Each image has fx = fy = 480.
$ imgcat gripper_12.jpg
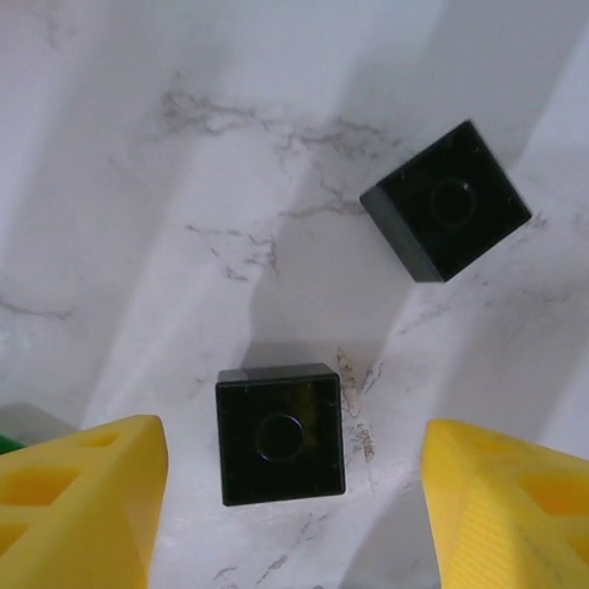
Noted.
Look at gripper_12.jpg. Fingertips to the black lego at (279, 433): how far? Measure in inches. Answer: 1.2
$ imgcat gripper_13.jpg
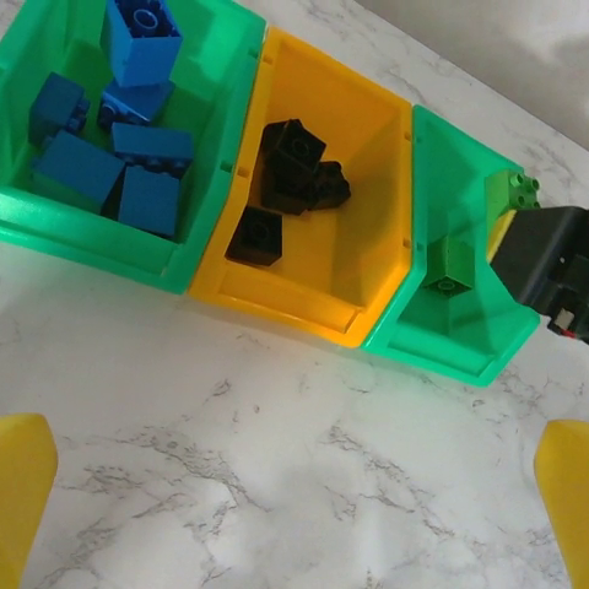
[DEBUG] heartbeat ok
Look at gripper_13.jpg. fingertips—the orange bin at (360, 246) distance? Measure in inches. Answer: 10.2
